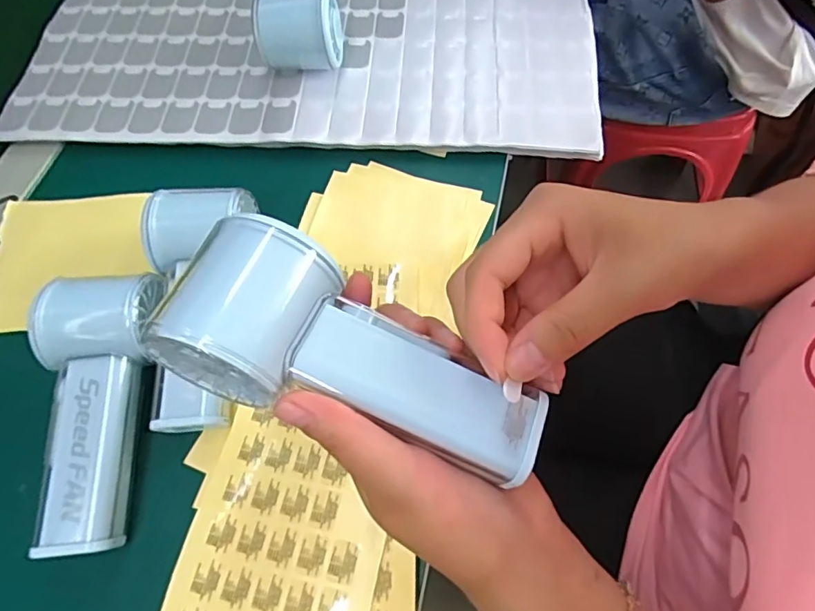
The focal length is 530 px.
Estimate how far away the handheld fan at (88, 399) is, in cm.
30.3
